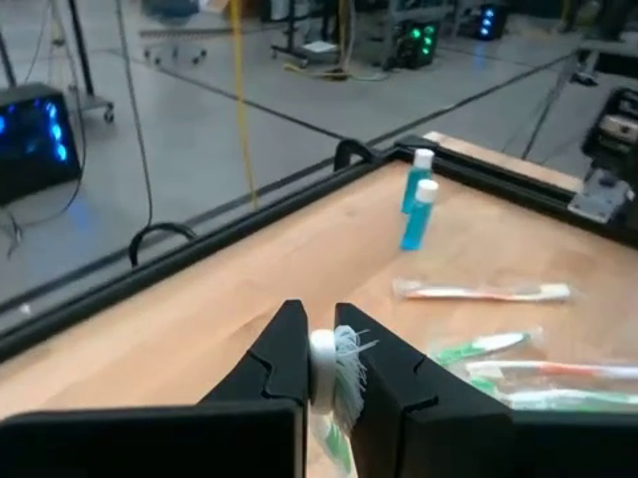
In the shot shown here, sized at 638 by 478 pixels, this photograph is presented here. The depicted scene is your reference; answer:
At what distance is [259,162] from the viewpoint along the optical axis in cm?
279.9

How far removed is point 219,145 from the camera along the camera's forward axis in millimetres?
2973

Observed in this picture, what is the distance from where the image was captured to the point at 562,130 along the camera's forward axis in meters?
3.543

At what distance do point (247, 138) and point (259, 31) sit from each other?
3738mm

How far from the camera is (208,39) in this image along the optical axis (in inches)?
221.27

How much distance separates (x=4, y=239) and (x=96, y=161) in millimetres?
877

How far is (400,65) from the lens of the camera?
5.106m

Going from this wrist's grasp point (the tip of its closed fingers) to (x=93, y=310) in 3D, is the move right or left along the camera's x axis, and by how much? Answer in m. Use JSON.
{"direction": "left", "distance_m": 0.232}

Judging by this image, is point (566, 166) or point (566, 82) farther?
point (566, 166)

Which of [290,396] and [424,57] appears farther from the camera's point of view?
[424,57]

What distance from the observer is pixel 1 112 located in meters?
2.049

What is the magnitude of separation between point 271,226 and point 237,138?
8.699 feet

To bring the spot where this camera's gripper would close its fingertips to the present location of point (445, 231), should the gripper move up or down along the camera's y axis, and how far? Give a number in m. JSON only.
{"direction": "up", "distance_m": 0.030}

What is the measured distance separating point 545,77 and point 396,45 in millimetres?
1739

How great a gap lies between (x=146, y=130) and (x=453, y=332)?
313.3 centimetres

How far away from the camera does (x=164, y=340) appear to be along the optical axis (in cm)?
40.7

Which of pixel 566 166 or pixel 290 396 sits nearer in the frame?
pixel 290 396

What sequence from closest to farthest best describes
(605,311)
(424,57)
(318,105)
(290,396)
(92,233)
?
(290,396), (605,311), (92,233), (318,105), (424,57)

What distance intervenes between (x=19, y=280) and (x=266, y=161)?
5.208ft

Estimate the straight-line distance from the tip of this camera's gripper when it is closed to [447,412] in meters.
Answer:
0.055

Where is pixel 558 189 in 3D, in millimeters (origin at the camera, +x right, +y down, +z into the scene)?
(379, -79, 713)

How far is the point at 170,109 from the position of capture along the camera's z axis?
347.3 centimetres

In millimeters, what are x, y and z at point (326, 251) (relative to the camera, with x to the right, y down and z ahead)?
(8, 16, 547)

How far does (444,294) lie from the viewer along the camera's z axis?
0.493 metres

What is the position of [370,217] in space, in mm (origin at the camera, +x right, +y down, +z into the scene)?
(71, -31, 623)

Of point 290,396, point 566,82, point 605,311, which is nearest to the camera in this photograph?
point 290,396

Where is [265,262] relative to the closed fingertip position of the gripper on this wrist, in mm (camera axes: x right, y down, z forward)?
(-67, 8, 408)
